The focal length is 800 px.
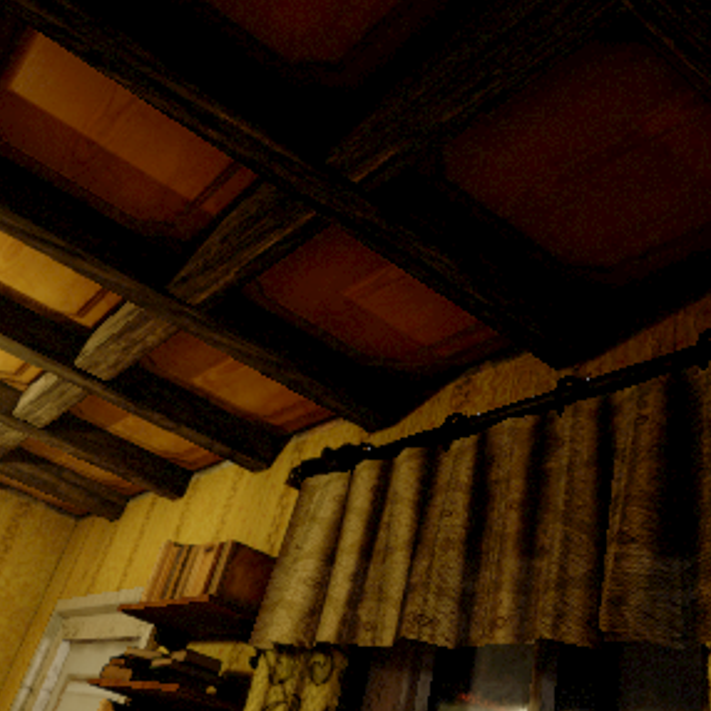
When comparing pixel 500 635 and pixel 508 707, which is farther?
pixel 508 707

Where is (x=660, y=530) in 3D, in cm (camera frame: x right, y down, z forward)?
(52, 29, 142)

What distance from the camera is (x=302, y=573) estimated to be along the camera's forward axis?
89.5 inches

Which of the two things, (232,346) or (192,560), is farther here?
(192,560)

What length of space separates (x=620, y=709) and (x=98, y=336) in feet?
6.48

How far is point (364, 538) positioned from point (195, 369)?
116cm

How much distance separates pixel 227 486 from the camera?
3.63 metres

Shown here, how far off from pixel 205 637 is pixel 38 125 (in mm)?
1976

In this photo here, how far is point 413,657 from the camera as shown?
7.04 feet

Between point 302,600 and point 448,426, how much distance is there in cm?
61

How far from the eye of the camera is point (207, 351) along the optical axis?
2.87 metres

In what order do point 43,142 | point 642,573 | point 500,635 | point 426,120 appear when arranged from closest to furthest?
point 642,573 < point 426,120 < point 500,635 < point 43,142

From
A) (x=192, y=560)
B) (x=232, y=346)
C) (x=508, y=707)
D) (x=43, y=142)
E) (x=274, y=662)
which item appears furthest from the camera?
(x=192, y=560)

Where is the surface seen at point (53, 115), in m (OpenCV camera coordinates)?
(-0.76, -0.61, 1.93)

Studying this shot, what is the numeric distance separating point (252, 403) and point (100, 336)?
664mm

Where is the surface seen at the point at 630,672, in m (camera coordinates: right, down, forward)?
(0.54, 0.60, 1.67)

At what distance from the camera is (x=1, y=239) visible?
8.33 ft

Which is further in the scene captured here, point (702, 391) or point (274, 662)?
point (274, 662)

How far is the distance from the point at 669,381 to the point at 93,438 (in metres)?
2.94

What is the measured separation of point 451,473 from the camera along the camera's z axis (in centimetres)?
196

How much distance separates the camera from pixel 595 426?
1.65 meters

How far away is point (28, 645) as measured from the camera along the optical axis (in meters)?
4.92

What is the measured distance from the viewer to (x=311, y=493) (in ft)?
8.13
